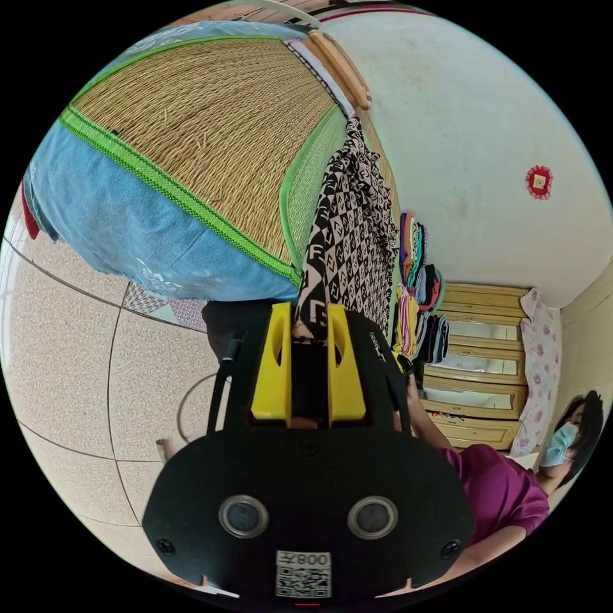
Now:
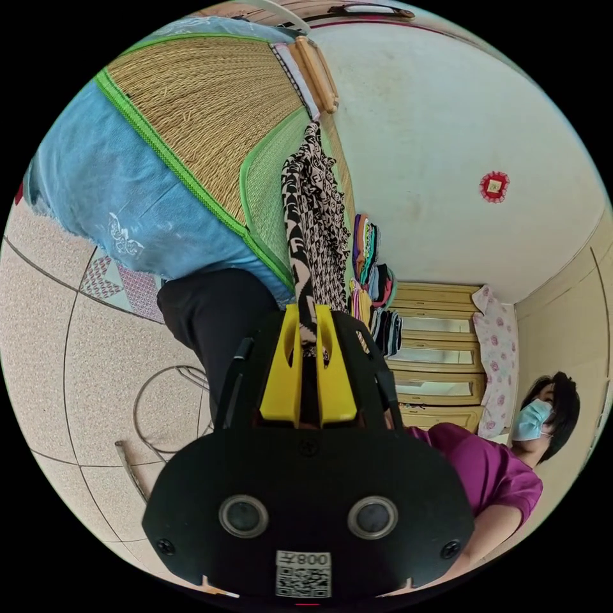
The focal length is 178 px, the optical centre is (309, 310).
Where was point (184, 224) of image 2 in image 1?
[223, 271]
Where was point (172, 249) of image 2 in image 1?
[212, 286]
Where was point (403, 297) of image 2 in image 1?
[451, 300]
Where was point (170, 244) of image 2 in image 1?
[210, 283]
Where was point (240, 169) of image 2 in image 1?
[279, 195]
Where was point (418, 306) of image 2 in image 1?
[466, 310]
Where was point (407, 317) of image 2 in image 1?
[455, 322]
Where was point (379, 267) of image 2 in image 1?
[427, 268]
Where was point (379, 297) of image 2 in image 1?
[426, 300]
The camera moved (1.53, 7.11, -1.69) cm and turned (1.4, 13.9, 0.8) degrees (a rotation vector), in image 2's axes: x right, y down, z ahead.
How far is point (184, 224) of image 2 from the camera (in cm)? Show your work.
In image 1: (223, 271)
Lens distortion: too large to triangulate
Depth ~ 18.2 cm
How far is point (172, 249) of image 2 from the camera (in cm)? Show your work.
In image 1: (212, 286)
Lens distortion: too large to triangulate
Depth ~ 22.9 cm
